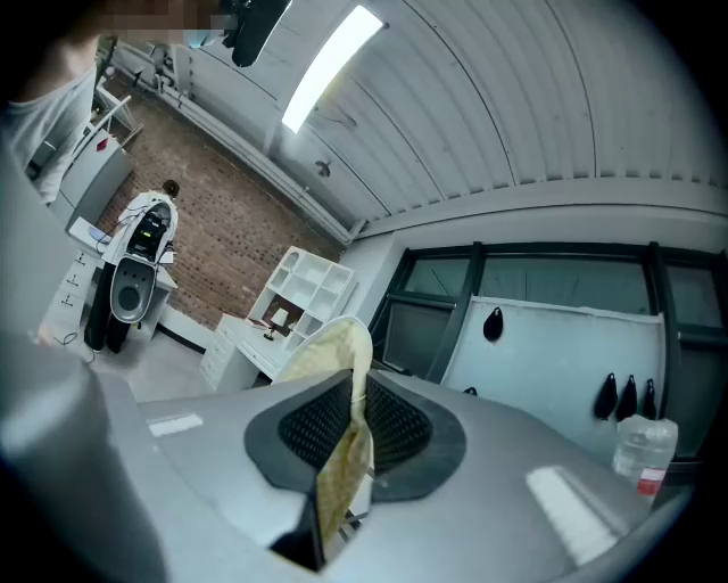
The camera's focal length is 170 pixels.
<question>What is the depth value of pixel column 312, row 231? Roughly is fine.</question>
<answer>262 cm</answer>
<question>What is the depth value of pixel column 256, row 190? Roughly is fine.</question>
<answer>206 cm</answer>
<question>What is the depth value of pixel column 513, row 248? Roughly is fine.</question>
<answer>127 cm</answer>
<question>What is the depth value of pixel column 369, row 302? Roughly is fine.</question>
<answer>193 cm</answer>
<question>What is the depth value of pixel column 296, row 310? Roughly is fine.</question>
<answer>230 cm</answer>
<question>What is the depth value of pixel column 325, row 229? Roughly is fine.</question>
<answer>272 cm</answer>
